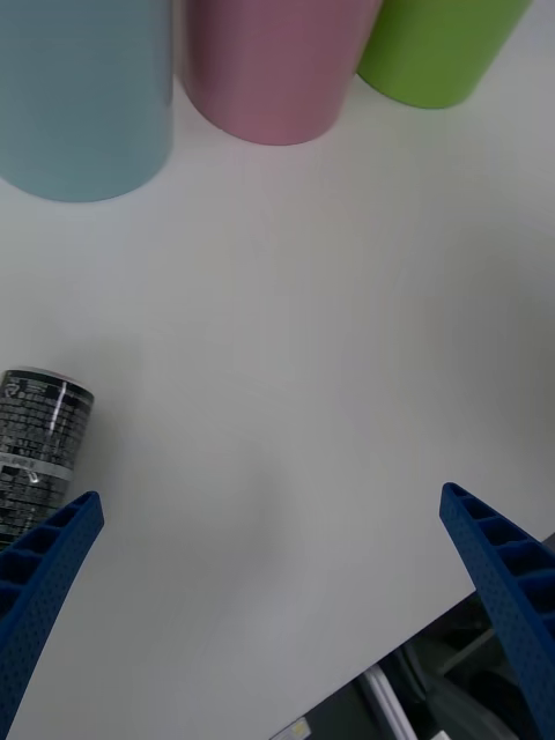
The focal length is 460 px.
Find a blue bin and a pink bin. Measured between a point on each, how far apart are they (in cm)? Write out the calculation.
Blue bin: at (87, 103), depth ≈ 26.6 cm
Pink bin: at (273, 69), depth ≈ 32.7 cm
Gap across the image ≈ 12.5 cm
Depth gap = 32.7 − 26.6 = 6.1 cm
Straight-line distance = √(gap across the image² + depth gap²) = √(12.5² + 6.1²) = 13.9 cm
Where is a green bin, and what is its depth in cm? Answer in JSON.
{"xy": [439, 47], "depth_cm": 38.3}
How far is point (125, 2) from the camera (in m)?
0.23
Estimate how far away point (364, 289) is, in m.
0.35
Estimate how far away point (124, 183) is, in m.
0.34
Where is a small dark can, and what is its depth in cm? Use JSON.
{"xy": [35, 464], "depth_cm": 23.2}
